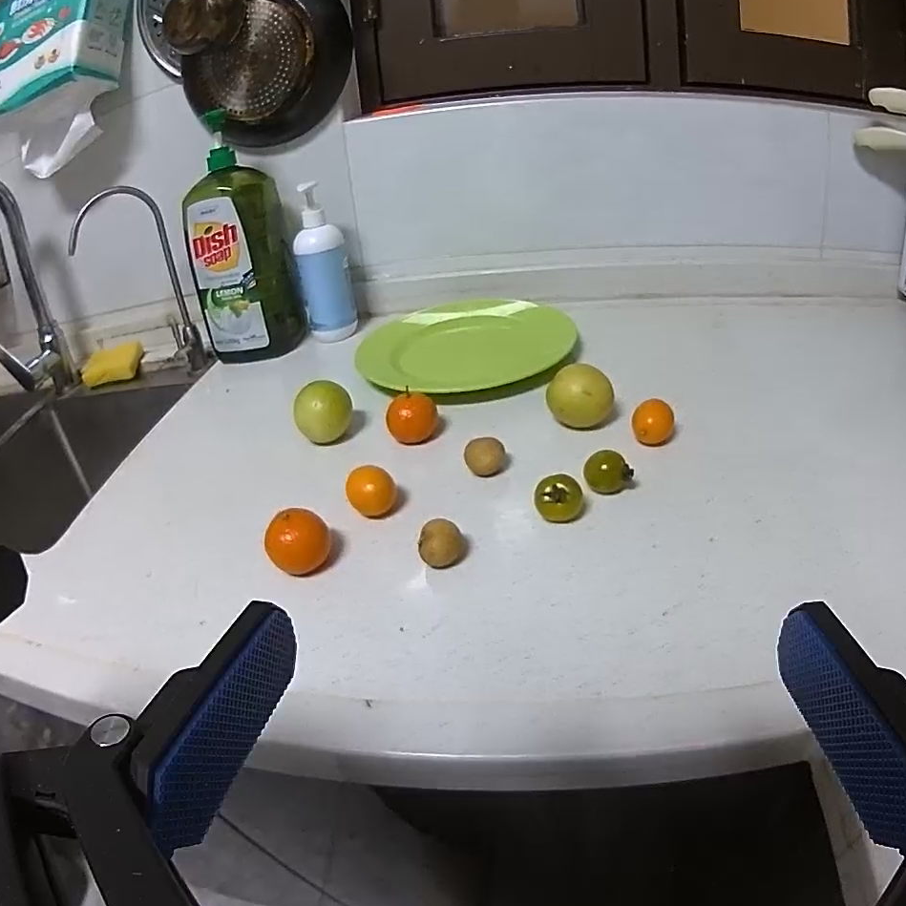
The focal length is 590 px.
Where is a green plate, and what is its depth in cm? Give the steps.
Pixel: (483, 344)
Endpoints: (355, 361), (576, 333)
Size in the image = √((576 - 355)² + (361 - 333)²) = 223 px
Real size ≈ 21.9 cm
Distance from the camera = focal length × real size / size in the image = 590 × 21.9 / 223 = 57.9 cm
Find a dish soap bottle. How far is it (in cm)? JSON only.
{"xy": [234, 222], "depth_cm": 53.9}
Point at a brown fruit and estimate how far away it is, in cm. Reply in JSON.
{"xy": [441, 546], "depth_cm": 32.7}
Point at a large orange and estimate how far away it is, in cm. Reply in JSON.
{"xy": [298, 541], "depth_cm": 32.1}
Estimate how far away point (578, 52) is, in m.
0.619
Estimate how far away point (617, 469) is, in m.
0.376
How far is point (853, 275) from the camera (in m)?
0.677
